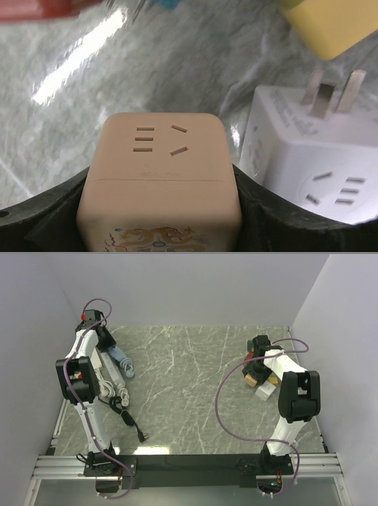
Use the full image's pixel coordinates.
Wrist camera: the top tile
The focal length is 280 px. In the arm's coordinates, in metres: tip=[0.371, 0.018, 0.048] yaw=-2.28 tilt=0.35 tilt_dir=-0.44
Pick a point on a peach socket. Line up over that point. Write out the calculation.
Peach socket: pixel (158, 204)
Going straight down, the gripper lands at: (163, 166)
Offset right in the picture ≈ 0.006 m
Offset up in the picture ≈ 0.025 m (measured in the arm's xy plane; from this camera angle, the point appears below the landing spot)
Picture right, in the arm's axes = (cos(yaw), sin(yaw)) = (cos(-2.28), sin(-2.28)) = (-0.651, -0.759)
Picture up, in the arm's axes = (-sin(yaw), cos(yaw)) = (0.759, -0.651)
Move = offset right × picture right + offset up × picture up = 0.006 × (-0.651, -0.759) + 0.025 × (0.759, -0.651) = (0.015, -0.021) m
Goal = tip + move = (0.371, 0.018) + (0.015, -0.021) = (0.386, -0.003) m
Distance to move = √(0.015² + (-0.021)²) = 0.026 m
Lined up before the move (within 0.02 m)? 0.026 ≥ 0.02, so no
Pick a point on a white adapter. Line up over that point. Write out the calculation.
White adapter: pixel (315, 155)
Going straight down, the gripper lands at: (163, 166)
Offset right in the picture ≈ 0.067 m
Offset up in the picture ≈ 0.027 m
Picture right, in the arm's axes = (cos(yaw), sin(yaw)) = (cos(-2.28), sin(-2.28)) = (-0.651, -0.759)
Picture up, in the arm's axes = (-sin(yaw), cos(yaw)) = (0.759, -0.651)
Move = offset right × picture right + offset up × picture up = 0.067 × (-0.651, -0.759) + 0.027 × (0.759, -0.651) = (-0.023, -0.068) m
Goal = tip + move = (0.371, 0.018) + (-0.023, -0.068) = (0.348, -0.050) m
Distance to move = √((-0.023)² + (-0.068)²) = 0.072 m
Lined up before the move (within 0.02 m)? 0.072 ≥ 0.02, so no
